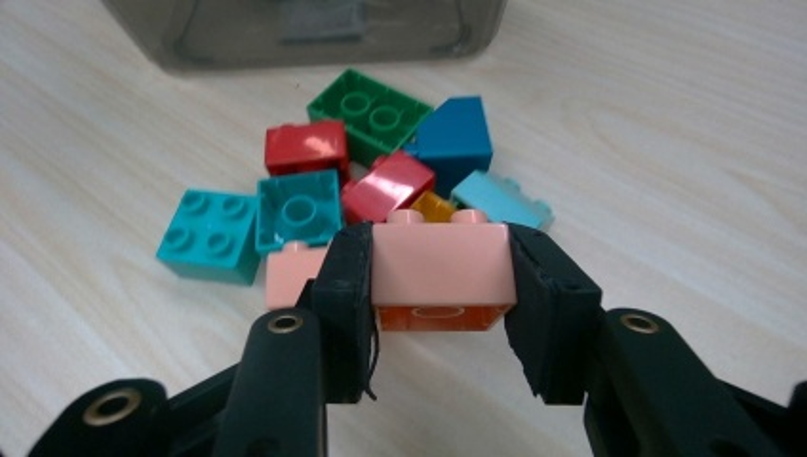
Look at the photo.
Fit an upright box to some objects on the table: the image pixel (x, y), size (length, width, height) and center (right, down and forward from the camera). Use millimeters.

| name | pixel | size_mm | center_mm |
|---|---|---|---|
| light blue toy brick | [210, 235] | [33, 32, 23] | [-73, 5, 164] |

